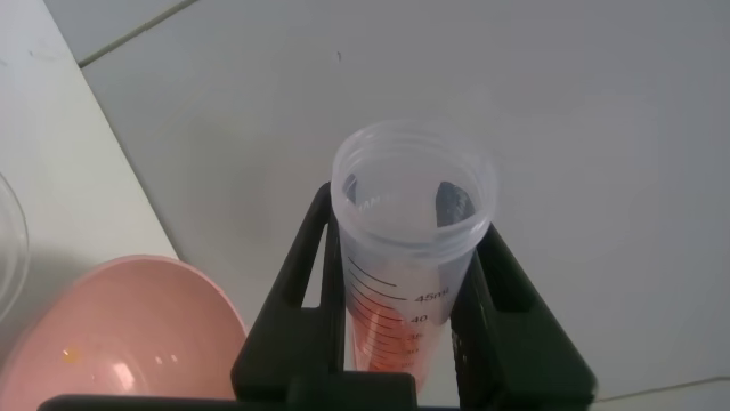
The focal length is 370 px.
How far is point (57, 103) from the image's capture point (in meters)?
0.259

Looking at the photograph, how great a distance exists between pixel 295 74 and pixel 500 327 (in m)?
0.236

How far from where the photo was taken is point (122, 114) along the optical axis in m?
0.289

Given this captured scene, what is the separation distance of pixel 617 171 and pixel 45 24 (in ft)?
1.384

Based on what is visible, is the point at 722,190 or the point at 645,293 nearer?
the point at 722,190

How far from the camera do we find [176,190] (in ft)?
0.977

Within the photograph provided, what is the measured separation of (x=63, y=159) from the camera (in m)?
0.248

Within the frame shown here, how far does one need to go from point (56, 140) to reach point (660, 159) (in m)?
0.403

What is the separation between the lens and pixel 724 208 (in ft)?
0.792

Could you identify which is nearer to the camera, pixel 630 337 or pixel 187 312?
pixel 187 312

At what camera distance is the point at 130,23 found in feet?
0.888

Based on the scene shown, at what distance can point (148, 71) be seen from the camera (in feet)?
0.910

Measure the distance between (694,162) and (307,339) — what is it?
0.286 metres

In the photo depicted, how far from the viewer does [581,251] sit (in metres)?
0.263

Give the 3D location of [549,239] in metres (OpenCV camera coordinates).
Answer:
(0.134, 0.021, 0.264)

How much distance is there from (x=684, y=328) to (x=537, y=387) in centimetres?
29.5

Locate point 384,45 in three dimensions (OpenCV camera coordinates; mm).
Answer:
(15, -111, 249)

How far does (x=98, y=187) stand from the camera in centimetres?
26.6

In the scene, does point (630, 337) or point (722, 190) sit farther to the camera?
point (630, 337)

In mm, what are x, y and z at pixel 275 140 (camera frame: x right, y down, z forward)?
(-65, -51, 276)

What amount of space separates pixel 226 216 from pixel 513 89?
9.13 inches
